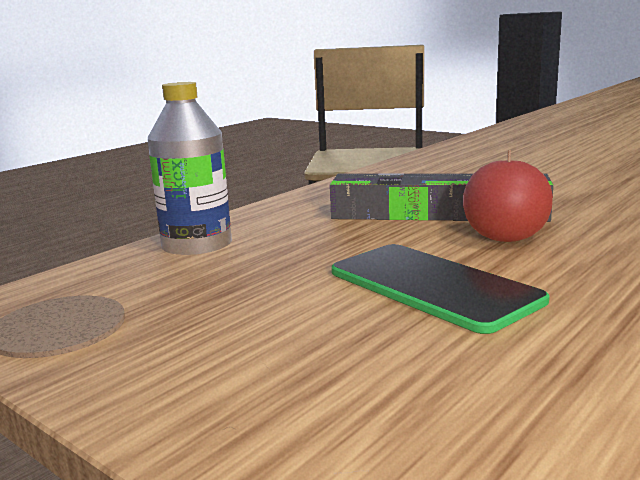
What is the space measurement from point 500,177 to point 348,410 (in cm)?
28.9

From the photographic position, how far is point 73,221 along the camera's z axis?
3537 millimetres

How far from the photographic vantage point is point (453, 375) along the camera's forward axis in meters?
0.39

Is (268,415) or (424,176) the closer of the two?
(268,415)

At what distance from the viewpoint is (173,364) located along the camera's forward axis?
414mm

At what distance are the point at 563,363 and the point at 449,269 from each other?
0.14 meters

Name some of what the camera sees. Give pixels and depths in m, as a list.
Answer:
- coaster [59, 326]: 0.465 m

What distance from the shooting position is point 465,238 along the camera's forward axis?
2.011ft

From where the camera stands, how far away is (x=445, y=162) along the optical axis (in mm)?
917

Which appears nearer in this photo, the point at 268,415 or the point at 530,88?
the point at 268,415

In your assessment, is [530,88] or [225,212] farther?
[530,88]

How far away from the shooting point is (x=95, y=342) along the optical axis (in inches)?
17.56

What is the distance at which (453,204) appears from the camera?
2.163 ft

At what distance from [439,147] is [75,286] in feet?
2.08

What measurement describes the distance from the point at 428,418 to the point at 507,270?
221 millimetres

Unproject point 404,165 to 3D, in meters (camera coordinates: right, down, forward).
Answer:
(0.115, -0.101, 0.912)

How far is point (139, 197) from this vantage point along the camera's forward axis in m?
3.96

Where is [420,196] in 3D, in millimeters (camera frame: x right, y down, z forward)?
(100, -43, 663)
